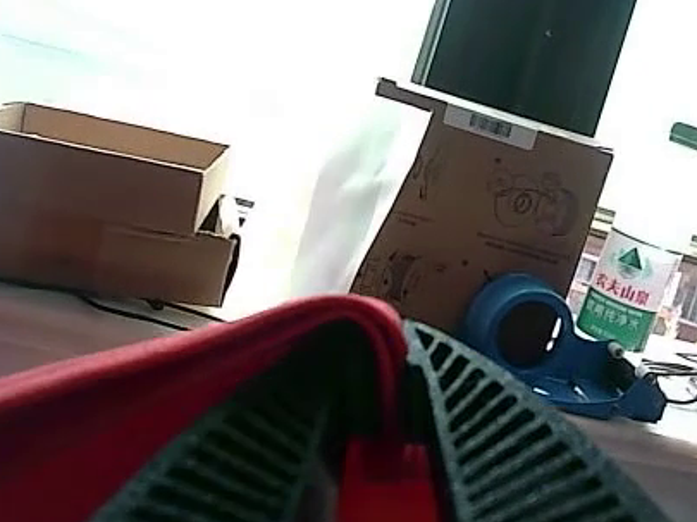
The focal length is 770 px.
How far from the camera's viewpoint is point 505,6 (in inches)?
39.35

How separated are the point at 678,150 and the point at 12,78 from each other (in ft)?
2.935

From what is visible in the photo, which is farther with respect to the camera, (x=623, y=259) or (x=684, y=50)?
(x=684, y=50)

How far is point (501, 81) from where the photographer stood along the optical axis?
1.025 metres

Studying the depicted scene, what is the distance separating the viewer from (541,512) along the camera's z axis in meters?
0.087

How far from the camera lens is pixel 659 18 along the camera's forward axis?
112.1cm

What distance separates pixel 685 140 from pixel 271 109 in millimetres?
590

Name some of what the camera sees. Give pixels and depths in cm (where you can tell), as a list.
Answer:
- red shirt (67, 429)
- bottle (627, 292): 87.4 cm

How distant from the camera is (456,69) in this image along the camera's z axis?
1018mm

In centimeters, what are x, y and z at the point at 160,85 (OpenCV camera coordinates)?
(-26.5, -25.1, 113.9)

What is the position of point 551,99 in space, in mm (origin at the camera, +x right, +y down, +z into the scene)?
(278, -223, 1036)

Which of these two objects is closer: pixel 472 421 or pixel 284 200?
pixel 472 421

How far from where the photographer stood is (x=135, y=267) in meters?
0.774

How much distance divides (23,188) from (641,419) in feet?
2.057

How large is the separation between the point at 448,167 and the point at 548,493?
727 millimetres

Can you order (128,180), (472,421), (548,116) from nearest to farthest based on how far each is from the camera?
(472,421), (128,180), (548,116)

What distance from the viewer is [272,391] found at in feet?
0.372

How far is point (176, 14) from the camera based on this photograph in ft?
3.652
